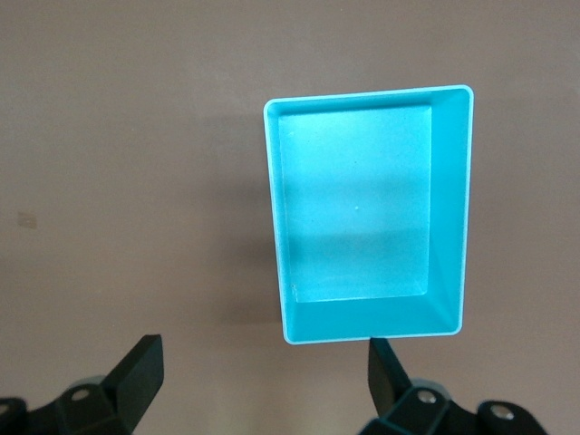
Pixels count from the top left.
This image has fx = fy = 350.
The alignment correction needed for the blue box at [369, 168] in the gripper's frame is 128 millimeters to the right and 93 millimeters up.
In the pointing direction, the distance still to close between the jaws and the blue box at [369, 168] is 367 millimeters.
